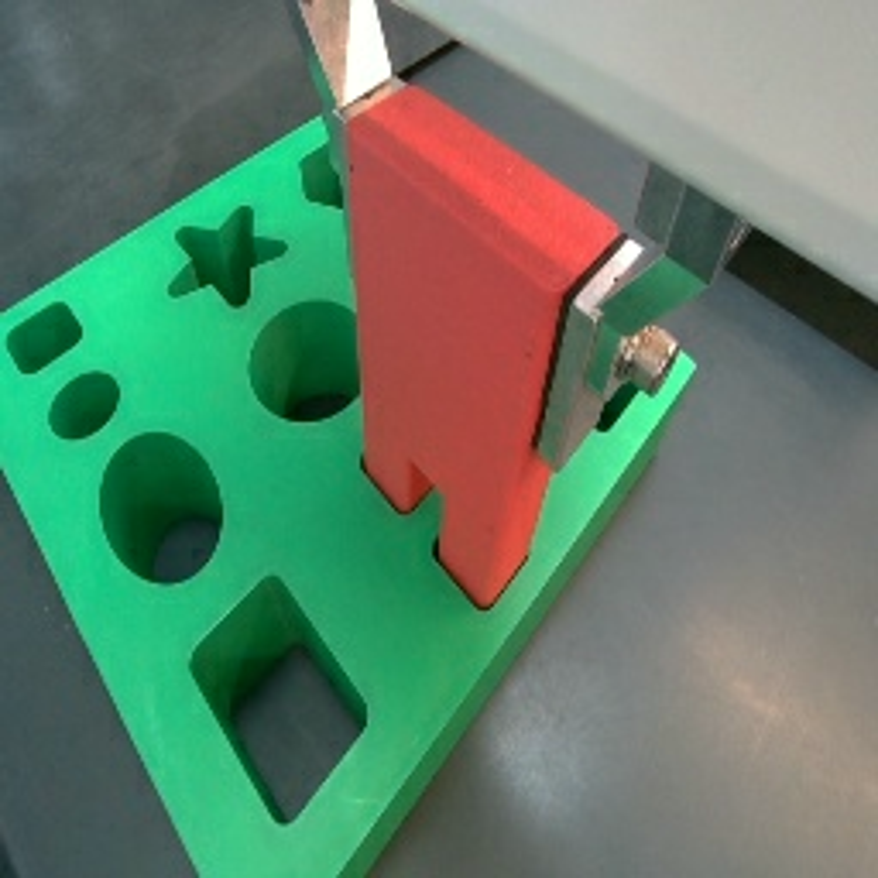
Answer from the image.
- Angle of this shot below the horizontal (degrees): 54°
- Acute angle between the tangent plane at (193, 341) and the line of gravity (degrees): 90°
